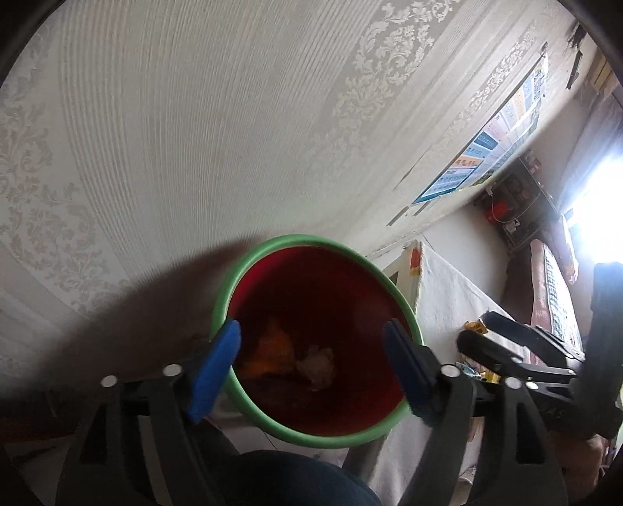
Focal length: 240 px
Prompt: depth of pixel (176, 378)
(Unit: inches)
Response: 2.6in.

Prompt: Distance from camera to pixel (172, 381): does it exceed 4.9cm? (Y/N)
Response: Y.

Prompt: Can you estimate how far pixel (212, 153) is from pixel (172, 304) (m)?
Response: 0.246m.

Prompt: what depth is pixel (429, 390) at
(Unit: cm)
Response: 6.6cm.

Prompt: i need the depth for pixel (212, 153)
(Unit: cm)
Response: 14.4cm.

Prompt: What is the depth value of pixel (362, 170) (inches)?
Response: 11.4in.

